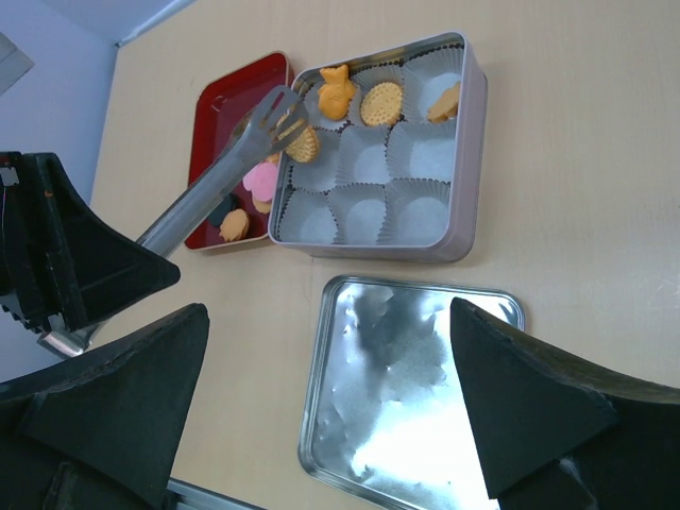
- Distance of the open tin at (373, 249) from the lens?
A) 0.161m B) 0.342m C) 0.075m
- B) 0.342m
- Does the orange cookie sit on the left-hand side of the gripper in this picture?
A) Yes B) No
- A) Yes
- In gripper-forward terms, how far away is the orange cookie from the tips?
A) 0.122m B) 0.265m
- B) 0.265m
